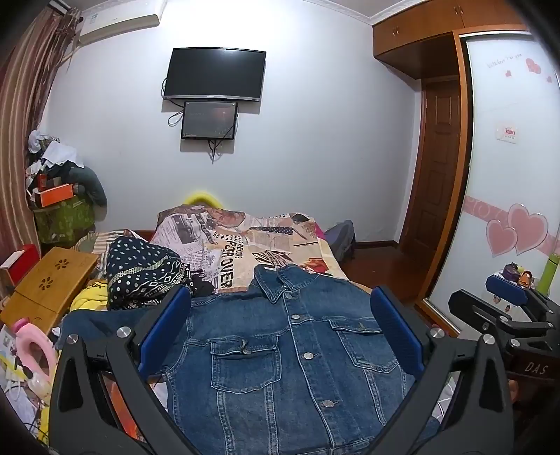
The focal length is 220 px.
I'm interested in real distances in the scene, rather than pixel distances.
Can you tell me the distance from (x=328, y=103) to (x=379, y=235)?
4.827 ft

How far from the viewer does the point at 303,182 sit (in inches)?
68.27

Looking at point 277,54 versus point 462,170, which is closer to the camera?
point 462,170

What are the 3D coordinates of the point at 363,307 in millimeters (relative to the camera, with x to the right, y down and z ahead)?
(195, 192, 457)

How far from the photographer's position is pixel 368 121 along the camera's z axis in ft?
5.528

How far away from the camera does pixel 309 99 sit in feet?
4.893

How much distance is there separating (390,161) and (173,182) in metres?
1.981

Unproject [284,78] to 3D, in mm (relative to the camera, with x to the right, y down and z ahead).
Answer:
(22, -1140, 1376)

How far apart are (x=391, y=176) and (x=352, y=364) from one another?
2.106 metres

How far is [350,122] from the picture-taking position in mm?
1650

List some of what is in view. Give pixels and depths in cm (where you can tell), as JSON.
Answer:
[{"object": "denim jacket", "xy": [298, 350], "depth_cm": 31.9}, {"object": "newspaper-print blanket", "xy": [242, 245]}, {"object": "bundled dark polka-dot cloth", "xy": [144, 273], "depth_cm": 40.1}, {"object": "bed", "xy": [333, 260], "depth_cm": 90.7}]

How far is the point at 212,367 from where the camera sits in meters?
0.286

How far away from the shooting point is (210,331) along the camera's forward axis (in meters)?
0.373

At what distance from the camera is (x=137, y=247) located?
46.6cm

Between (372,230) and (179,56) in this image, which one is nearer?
(179,56)

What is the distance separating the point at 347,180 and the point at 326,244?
1.035 meters

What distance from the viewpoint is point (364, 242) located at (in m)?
2.173

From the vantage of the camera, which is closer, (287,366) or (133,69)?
(287,366)
